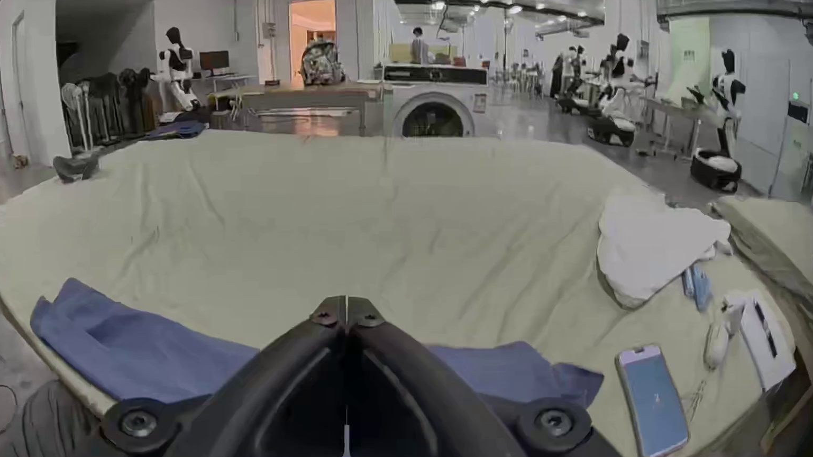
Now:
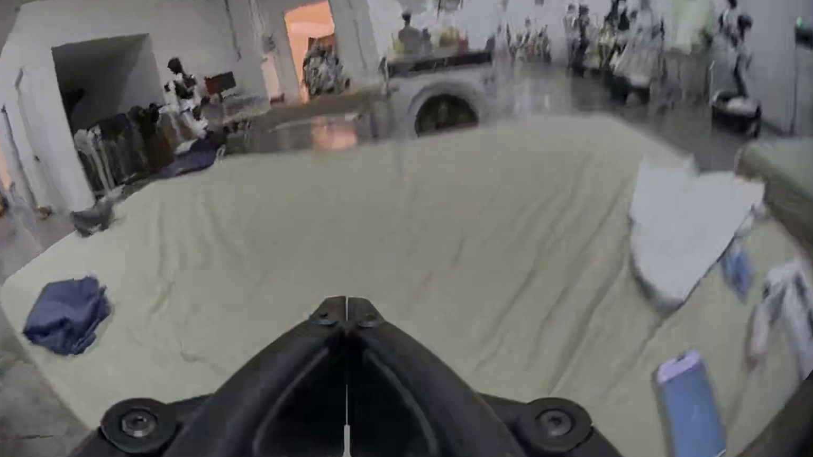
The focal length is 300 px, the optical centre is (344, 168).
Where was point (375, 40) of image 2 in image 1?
[374, 44]
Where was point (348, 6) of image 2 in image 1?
[353, 8]
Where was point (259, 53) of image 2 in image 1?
[258, 38]
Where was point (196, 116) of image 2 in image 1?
[185, 88]
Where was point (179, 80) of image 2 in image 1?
[175, 50]
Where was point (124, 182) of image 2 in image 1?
[103, 143]
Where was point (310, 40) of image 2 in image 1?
[309, 33]
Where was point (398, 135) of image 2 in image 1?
[385, 135]
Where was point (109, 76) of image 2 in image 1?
[106, 35]
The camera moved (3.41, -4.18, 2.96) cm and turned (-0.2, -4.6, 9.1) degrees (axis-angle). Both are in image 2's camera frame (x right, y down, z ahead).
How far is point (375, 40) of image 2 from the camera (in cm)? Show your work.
Same point in image 1: (374, 44)
Lens distortion: too large to triangulate
Estimated depth ≈ 607.7 cm
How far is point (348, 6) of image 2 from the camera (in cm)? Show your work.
Same point in image 1: (353, 8)
Lens distortion: too large to triangulate
Estimated depth ≈ 588.3 cm
